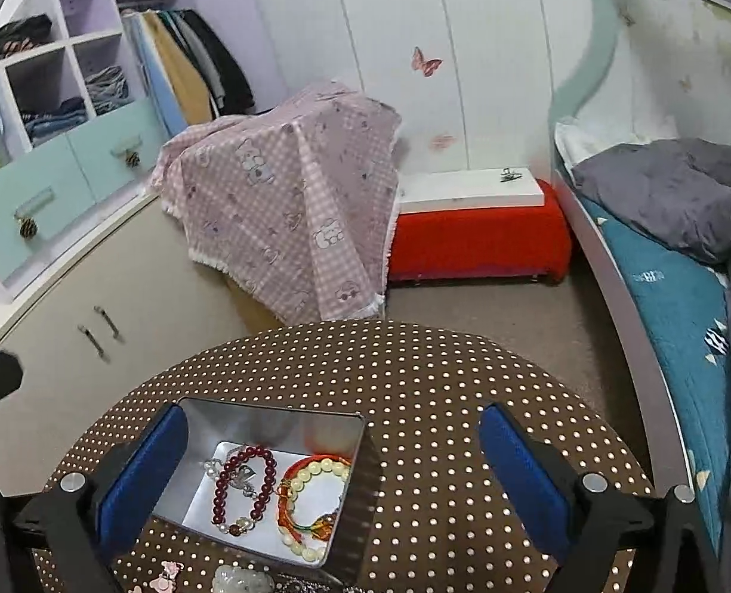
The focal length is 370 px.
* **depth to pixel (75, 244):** 72.2 centimetres.
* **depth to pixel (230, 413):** 23.4 centimetres.
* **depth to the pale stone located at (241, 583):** 17.2 centimetres.
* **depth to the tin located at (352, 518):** 17.0 centimetres.
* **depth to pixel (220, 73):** 113.9 centimetres.
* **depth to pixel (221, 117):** 110.7 centimetres.
